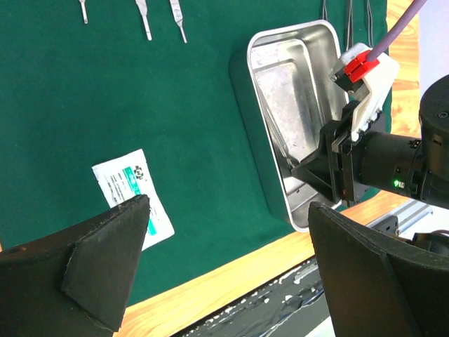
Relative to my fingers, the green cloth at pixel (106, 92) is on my left.
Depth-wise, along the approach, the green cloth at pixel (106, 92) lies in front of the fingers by 12.4 cm.
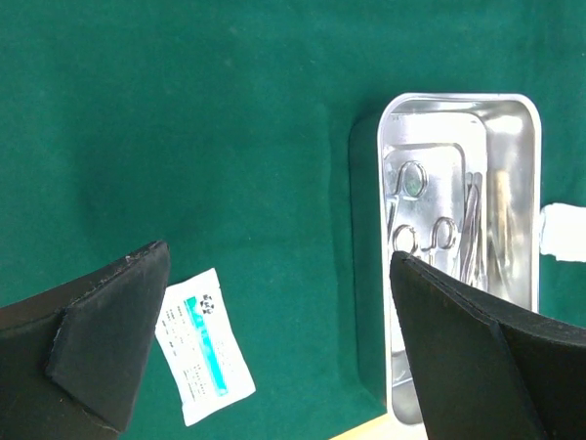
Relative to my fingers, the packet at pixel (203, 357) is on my left.
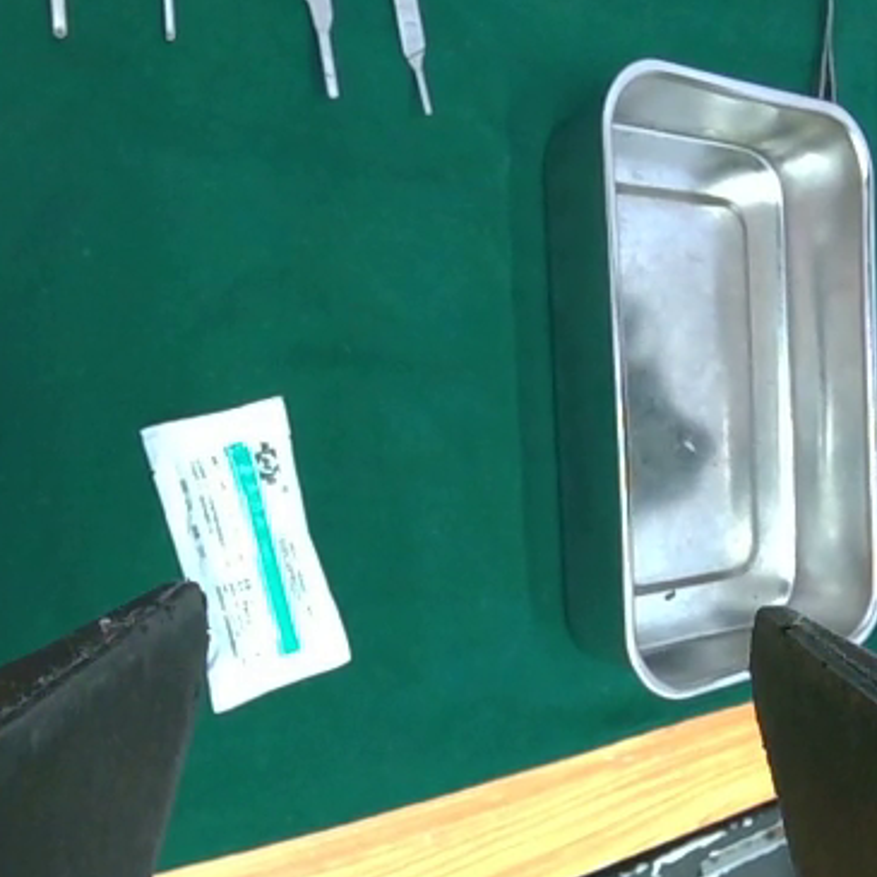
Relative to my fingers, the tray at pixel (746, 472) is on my right.
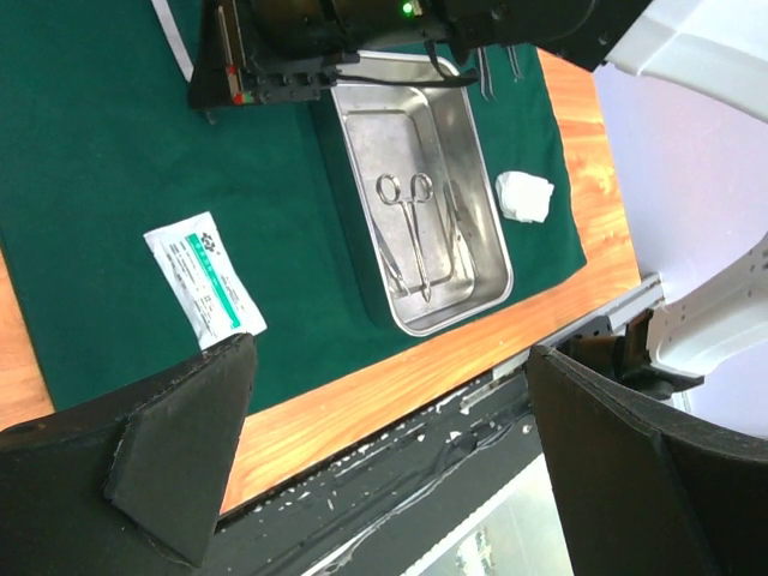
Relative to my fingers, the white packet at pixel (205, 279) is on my left.
